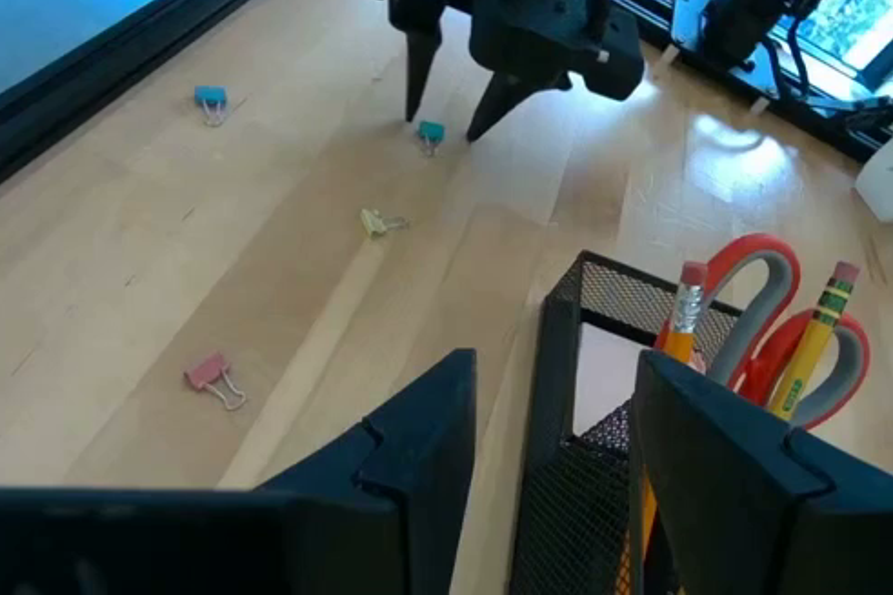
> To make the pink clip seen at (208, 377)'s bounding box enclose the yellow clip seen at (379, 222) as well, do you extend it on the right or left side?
right
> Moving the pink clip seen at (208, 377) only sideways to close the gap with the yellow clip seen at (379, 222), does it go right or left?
right
